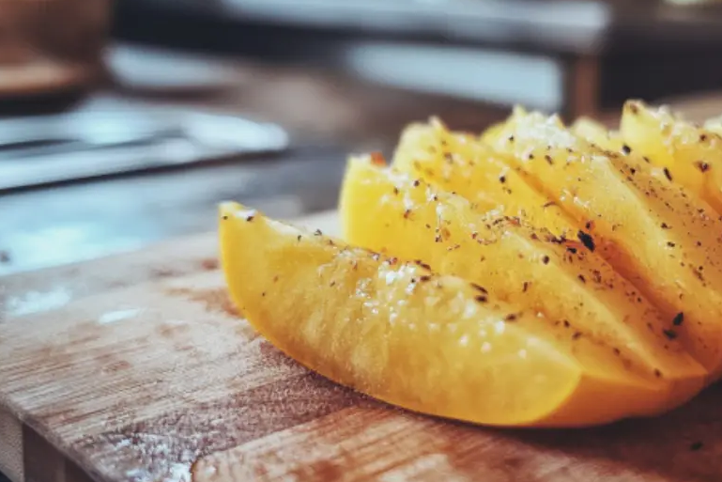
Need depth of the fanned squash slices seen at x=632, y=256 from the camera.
25.6 cm from the camera.

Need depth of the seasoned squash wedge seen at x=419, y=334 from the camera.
24.3 cm from the camera.

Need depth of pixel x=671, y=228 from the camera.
25.3 cm from the camera.

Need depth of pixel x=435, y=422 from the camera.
24.2 cm from the camera.

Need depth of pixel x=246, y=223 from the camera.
27.0 cm from the camera.

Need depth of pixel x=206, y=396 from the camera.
24.8 cm from the camera.

